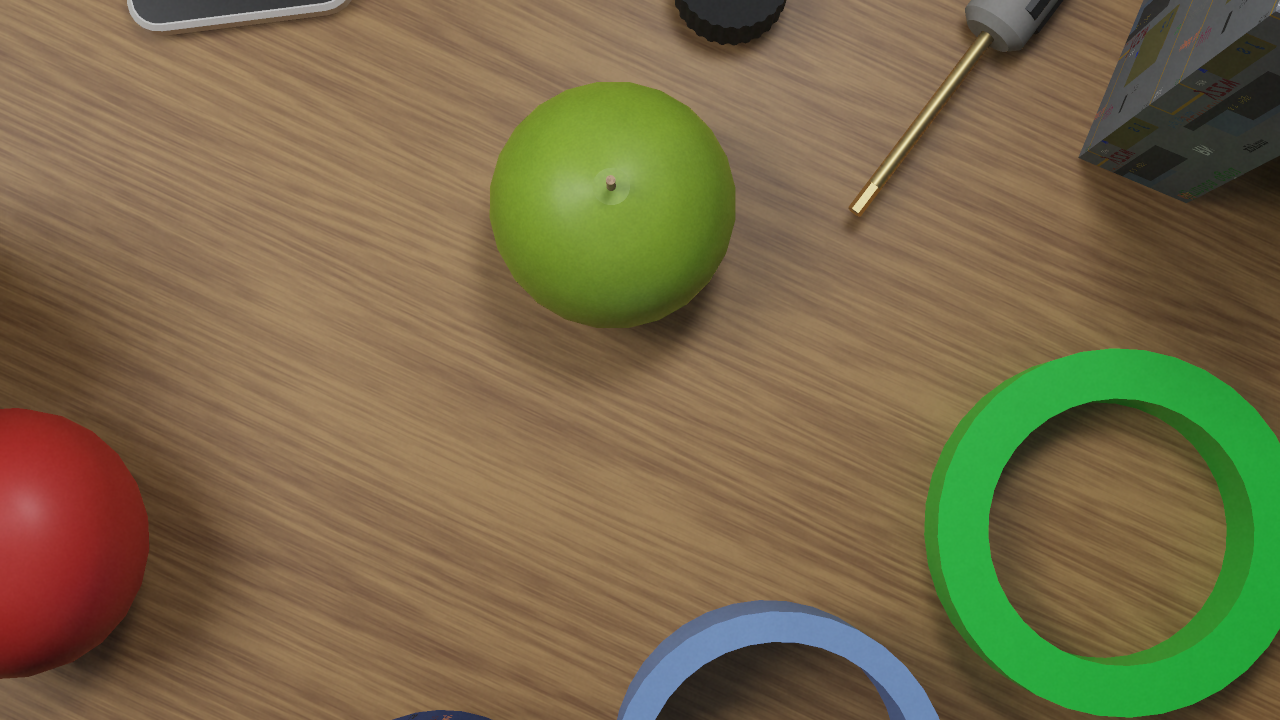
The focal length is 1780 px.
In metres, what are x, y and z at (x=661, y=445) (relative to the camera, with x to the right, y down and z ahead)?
(0.006, 0.026, 0.534)

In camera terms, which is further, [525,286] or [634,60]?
[634,60]

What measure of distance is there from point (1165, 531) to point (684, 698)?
0.15 m

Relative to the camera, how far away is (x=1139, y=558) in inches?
20.93

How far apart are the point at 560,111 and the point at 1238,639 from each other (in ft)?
0.80

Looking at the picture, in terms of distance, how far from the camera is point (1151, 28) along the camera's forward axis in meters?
0.51

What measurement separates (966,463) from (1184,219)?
0.11 meters

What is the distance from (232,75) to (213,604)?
0.524 ft

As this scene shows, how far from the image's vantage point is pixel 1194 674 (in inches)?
19.90

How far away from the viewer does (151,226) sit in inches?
21.19

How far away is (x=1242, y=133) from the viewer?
456 mm

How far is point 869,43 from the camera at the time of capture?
1.780ft

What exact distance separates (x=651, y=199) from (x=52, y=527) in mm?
180

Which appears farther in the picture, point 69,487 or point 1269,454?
point 1269,454

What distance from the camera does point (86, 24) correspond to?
0.54 meters

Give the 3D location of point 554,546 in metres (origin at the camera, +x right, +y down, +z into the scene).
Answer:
(-0.026, 0.056, 0.532)

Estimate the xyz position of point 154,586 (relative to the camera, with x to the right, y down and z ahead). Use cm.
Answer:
(-14.5, 6.7, 53.1)

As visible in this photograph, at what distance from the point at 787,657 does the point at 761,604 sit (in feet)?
0.09

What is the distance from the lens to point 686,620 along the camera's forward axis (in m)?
0.53

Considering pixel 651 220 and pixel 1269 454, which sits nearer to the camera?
pixel 651 220

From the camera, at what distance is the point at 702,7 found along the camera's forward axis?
523 mm
